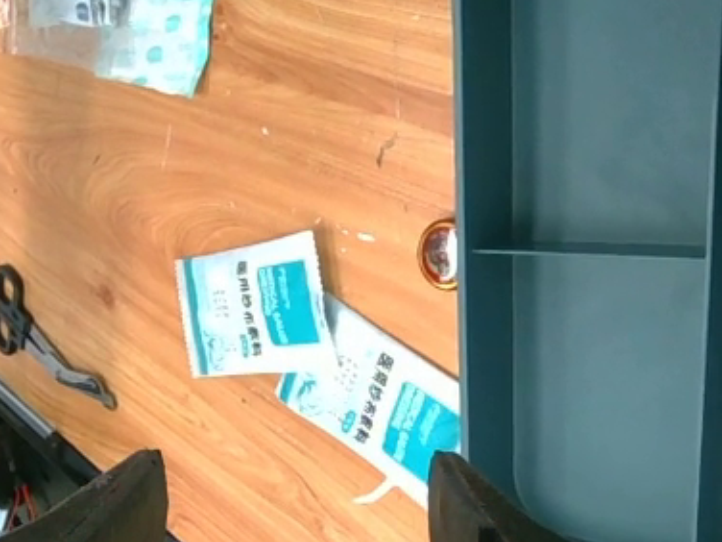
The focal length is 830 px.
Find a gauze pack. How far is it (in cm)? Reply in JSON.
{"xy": [248, 287], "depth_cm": 37.3}
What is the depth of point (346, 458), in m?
0.36
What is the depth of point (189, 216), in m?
0.40
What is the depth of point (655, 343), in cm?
25.5
